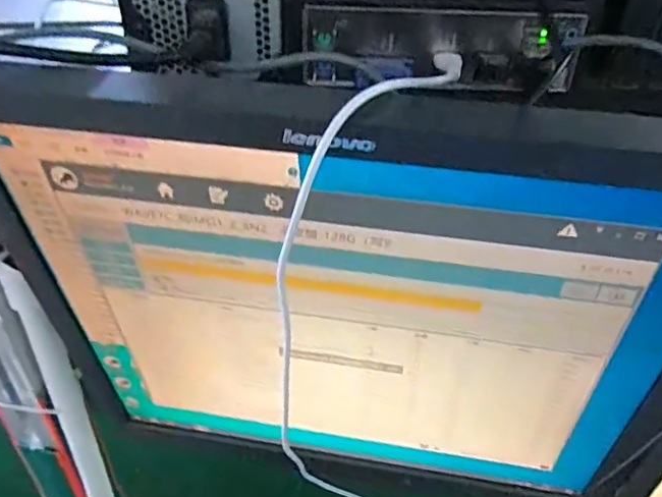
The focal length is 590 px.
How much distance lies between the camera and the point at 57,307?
0.375 meters

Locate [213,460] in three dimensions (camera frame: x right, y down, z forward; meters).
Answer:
(-0.163, 0.298, 0.819)

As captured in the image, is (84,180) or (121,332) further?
(121,332)

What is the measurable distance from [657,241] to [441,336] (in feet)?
0.388

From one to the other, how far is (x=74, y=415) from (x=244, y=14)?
334 mm

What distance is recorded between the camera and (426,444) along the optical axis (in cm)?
40.0

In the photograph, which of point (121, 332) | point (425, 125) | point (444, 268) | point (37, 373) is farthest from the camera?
point (37, 373)

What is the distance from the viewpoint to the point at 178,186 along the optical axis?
0.916 feet

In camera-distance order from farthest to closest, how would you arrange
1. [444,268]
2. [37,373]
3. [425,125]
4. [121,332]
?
[37,373]
[121,332]
[444,268]
[425,125]

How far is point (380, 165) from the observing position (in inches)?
9.46

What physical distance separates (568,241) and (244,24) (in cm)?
21.1

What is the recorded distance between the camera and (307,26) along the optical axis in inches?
13.14

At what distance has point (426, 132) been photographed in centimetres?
23.7

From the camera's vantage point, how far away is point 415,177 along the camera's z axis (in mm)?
244

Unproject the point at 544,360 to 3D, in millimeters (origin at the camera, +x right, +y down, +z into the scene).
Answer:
(116, 61, 313)

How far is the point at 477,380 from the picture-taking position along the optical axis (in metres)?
0.338

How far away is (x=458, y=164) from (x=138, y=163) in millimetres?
144

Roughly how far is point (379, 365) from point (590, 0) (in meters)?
0.235

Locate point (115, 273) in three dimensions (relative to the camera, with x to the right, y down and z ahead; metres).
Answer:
(-0.122, 0.015, 0.338)

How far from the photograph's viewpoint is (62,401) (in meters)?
0.457

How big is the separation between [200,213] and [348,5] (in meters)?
0.141

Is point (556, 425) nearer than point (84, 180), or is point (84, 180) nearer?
point (84, 180)

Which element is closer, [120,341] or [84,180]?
[84,180]
